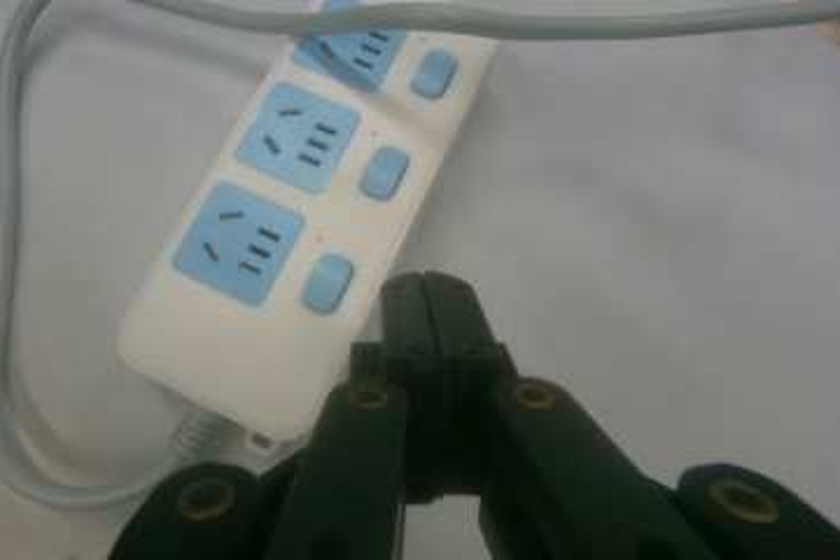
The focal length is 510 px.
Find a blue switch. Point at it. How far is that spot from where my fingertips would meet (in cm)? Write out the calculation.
Where the fingertips would meet: at (417, 309), depth ≈ 11.2 cm
Blue switch: at (332, 274), depth ≈ 16.2 cm
Ahead = object depth - fingertip depth = 16.2 - 11.2 = 5.0 cm
Right of the fingertips ≈ -2.3 cm
Down from the fingertips ≈ -0.8 cm
Distance = √(ahead² + right² + down²) = √(5.0² + (-2.3)² + (-0.8)²) = 5.6 cm
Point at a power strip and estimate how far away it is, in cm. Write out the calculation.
Position in the image: (248, 311)
Opposite edges: (218, 160), (396, 258)
Apparent size = √((396 - 218)² + (258 - 160)²) = 203 px
Physical size ≈ 6.9 cm
Distance = focal length · physical size / apparent size = 510 · 6.9 / 203 = 17.3 cm
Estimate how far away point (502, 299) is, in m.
0.191
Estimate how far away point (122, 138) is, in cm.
20.6
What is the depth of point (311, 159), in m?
0.172
